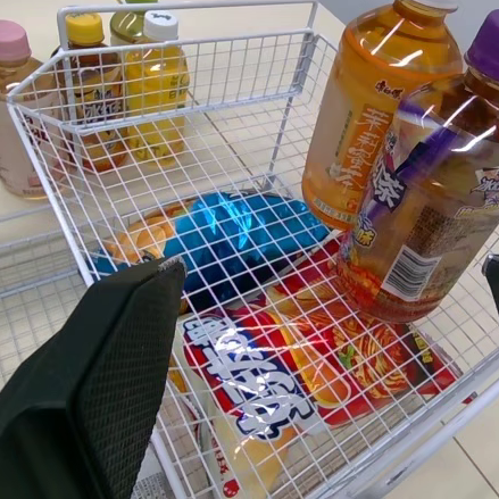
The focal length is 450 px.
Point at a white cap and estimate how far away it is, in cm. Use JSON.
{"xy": [159, 22], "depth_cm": 39.6}
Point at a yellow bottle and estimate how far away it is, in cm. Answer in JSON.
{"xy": [157, 72], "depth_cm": 41.2}
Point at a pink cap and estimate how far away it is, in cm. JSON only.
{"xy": [2, 38], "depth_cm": 33.2}
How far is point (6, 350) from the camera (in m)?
0.337
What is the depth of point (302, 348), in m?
0.296
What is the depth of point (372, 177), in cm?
22.7
